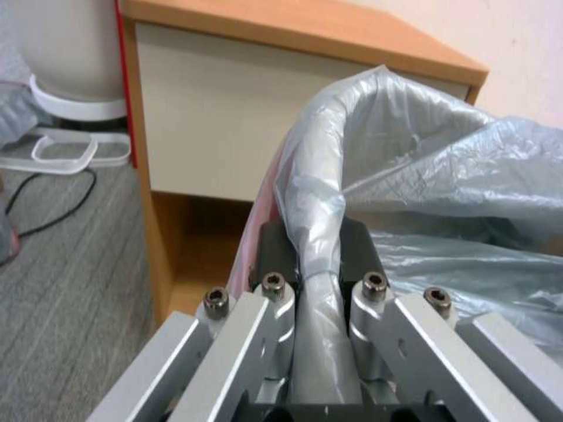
In this picture, how far from the camera is the spot at (x=382, y=43) in mm?
297
Tell me how far into the scene the spot at (x=241, y=151) sits, measured from the camera. [mm]
335
How far is the spot at (x=92, y=72) from where the picture was taken in mm?
845
What's the range from the camera to the spot at (x=112, y=41) in mm?
834
Distance of the spot at (x=307, y=196) from the lens in mm?
102
whats closer to the camera the spot at (x=134, y=62) or the spot at (x=36, y=331)
spot at (x=134, y=62)
